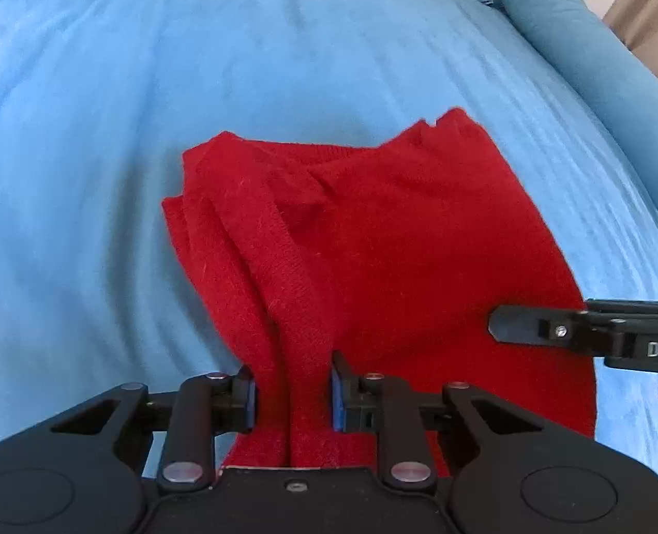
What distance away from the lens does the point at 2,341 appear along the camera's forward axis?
0.427 ft

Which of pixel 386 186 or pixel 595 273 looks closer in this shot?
pixel 386 186

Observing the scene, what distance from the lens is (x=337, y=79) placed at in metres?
0.33

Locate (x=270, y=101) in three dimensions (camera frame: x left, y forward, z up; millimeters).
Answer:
(44, 277, 131)

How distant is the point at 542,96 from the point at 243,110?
1.807 ft

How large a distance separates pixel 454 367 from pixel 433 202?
89 millimetres

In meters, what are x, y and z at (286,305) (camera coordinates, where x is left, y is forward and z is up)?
(0.016, 0.141, -0.014)

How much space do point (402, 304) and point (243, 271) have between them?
7.8 centimetres

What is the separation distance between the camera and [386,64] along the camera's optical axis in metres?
0.38

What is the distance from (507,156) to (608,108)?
19.68 inches

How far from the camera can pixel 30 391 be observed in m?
0.13

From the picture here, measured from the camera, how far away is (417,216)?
20.0cm

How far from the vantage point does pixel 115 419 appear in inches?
2.80

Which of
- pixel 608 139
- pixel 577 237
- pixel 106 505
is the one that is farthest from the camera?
pixel 608 139

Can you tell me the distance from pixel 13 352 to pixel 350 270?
0.17m

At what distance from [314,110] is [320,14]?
0.733 feet

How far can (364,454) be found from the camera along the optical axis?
0.15 m

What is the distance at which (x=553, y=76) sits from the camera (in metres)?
0.65

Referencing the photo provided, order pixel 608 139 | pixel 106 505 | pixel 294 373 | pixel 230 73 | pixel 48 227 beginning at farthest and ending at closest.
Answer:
1. pixel 608 139
2. pixel 230 73
3. pixel 48 227
4. pixel 294 373
5. pixel 106 505

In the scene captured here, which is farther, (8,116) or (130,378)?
(8,116)

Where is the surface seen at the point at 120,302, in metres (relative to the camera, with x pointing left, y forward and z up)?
(0.101, 0.165, -0.017)

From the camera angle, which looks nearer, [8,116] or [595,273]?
[8,116]

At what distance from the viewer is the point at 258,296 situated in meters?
0.15
